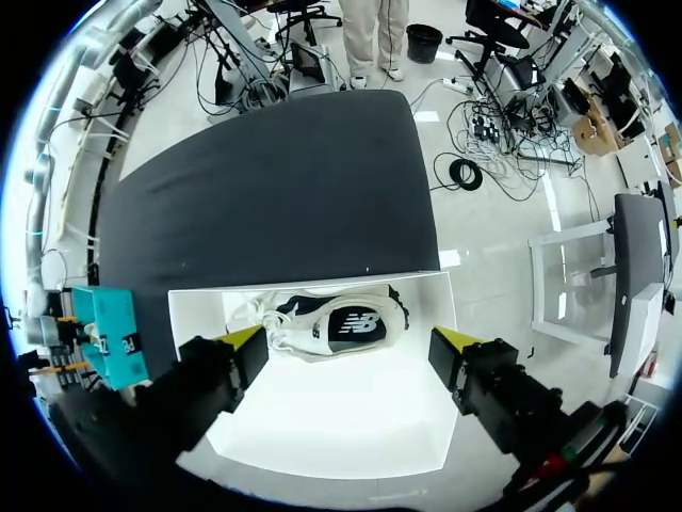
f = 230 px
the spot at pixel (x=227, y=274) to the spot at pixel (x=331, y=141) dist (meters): 0.325
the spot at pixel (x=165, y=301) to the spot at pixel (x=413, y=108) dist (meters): 1.540
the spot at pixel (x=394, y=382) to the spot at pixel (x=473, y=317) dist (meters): 0.930
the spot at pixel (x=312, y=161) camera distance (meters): 0.392
